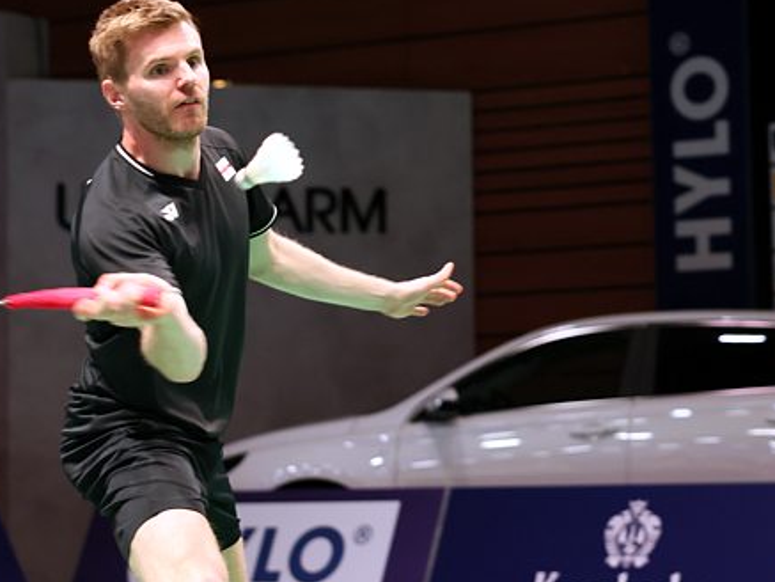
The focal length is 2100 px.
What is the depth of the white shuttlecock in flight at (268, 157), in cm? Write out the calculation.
Endpoints: (287, 135), (243, 189)
Actual size ≈ 17.2 cm
Size in the image = √((287 − 243)² + (189 − 135)²) = 70 px
Depth = focal length × actual size ÷ size in the image = 2100 × 17.2 ÷ 70 = 516.0 cm
